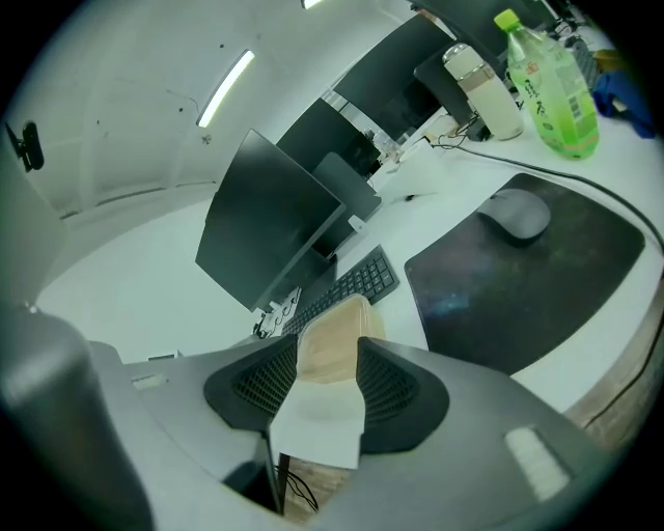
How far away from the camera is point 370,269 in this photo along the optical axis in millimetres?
302

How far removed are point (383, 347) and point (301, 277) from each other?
48.9 centimetres

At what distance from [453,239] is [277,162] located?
382 mm

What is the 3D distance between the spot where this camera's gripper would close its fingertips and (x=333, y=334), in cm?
17.9

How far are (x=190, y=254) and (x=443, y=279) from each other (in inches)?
88.21

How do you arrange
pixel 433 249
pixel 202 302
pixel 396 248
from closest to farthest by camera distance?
pixel 433 249
pixel 396 248
pixel 202 302

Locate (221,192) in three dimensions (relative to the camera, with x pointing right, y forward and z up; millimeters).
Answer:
(-306, 363, 196)

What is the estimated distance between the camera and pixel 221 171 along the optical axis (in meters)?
2.55

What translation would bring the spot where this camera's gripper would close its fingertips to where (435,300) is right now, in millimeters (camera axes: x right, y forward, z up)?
(133, 62, 7)

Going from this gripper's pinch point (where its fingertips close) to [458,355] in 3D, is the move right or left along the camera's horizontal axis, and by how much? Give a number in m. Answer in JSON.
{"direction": "right", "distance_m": 0.127}

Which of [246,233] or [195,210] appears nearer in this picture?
[246,233]

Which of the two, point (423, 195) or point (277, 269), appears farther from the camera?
point (277, 269)

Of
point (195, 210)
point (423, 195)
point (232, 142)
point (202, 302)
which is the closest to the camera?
point (423, 195)

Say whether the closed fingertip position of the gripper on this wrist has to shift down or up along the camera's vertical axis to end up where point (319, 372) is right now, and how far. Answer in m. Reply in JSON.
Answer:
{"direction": "down", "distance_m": 0.105}

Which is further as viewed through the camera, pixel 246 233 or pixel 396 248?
pixel 246 233

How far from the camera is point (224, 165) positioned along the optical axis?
8.106ft

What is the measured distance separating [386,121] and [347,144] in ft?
0.67

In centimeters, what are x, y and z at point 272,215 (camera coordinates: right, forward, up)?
(-15.1, 37.7, 12.1)

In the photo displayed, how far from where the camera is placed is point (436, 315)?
15.6 cm

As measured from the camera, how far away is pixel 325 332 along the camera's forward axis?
27.2cm

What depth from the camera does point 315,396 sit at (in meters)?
0.21

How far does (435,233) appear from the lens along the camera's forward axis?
234mm

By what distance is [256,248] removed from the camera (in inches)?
16.86

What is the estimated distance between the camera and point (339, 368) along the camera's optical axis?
182mm

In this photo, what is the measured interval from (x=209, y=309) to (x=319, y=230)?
159.2 centimetres

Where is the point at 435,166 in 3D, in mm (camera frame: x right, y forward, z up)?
(222, 269, 206)

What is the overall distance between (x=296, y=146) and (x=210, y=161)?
10.406 ft
